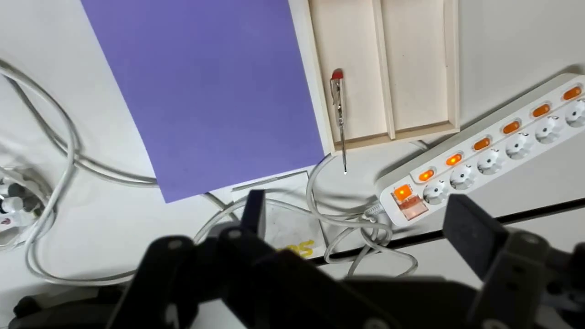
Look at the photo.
Q1. What's the distance to the screwdriver at [339, 112] from the camera position?
A1. 470 mm.

Q2. How far into the scene is point [460, 305], counting from the camera?
A2. 86 mm.

Q3. Where along the depth axis is point [111, 64], counting from the camera?
A3. 455 mm.

Q4. What's the distance to point [154, 89] from the camera position?
A4. 469 mm.

Q5. Quick one: depth of point [453, 299]?
A5. 88 mm.

Q6. Is point [423, 284] farther from the camera than point [178, 55]?
A6. No.

Q7. the depth at point [418, 280]?
A7. 97 mm.

Q8. So how far is point [111, 64] from the screwdriver at [339, 112]?
A8. 317 mm.

